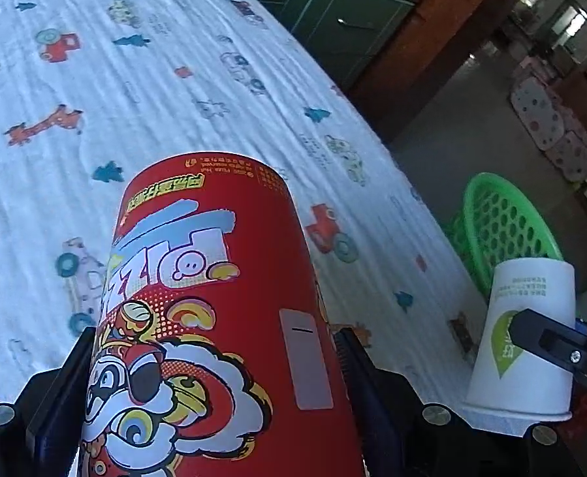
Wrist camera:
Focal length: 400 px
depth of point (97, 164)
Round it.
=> 21 cm
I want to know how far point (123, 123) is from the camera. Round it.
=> 23 cm
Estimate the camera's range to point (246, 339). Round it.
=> 8 cm
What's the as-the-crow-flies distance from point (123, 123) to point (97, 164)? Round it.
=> 4 cm
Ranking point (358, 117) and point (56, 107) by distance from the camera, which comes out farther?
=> Point (358, 117)
